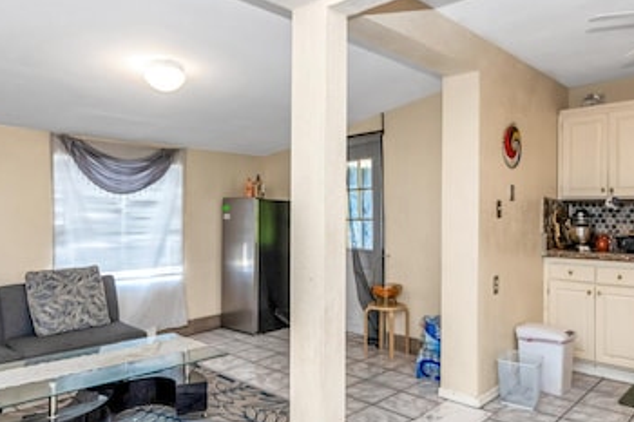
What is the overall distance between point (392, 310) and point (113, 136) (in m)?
3.11

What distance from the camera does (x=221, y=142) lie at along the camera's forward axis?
5.25 metres

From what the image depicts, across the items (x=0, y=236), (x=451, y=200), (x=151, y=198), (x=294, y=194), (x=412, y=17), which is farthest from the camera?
(x=151, y=198)

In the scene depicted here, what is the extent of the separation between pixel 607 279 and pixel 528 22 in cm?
206

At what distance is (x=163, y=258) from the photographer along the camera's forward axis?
202 inches

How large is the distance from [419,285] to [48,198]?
3444 millimetres

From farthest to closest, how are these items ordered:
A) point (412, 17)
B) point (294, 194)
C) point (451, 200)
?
point (451, 200)
point (412, 17)
point (294, 194)

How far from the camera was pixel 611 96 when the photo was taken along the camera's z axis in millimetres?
4235

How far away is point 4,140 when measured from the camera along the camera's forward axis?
414 centimetres

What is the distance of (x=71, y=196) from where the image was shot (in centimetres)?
451

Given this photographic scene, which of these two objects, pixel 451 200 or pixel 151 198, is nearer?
pixel 451 200

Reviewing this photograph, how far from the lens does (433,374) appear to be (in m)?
3.80

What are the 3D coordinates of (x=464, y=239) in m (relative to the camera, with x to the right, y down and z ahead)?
(1.01, 0.20, 3.31)

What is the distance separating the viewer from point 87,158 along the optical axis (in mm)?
4552

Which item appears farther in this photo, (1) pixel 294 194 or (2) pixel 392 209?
(2) pixel 392 209

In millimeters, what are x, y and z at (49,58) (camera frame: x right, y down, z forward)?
(-1639, -931, 3045)

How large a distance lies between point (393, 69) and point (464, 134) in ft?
2.79

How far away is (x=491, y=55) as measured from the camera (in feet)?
11.0

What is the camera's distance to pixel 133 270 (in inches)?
193

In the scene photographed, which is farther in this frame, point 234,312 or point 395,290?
point 234,312

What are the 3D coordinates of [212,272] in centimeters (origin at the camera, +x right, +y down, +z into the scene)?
(-119, 71, 557)

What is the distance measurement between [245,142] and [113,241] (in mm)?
1692

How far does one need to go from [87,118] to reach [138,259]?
4.94ft
